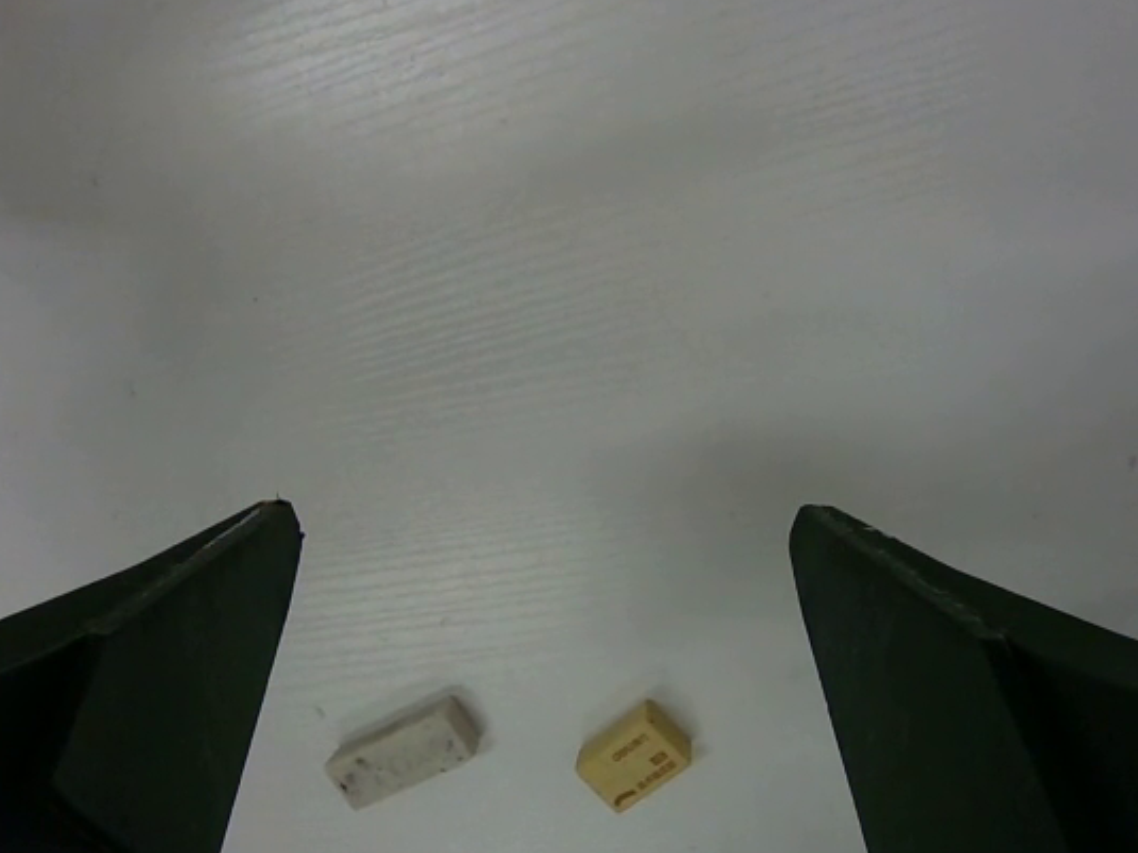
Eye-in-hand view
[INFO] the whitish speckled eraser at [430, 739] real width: 23 mm
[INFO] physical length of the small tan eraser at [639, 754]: 34 mm
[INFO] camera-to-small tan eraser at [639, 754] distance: 266 mm
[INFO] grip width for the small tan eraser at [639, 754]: 24 mm
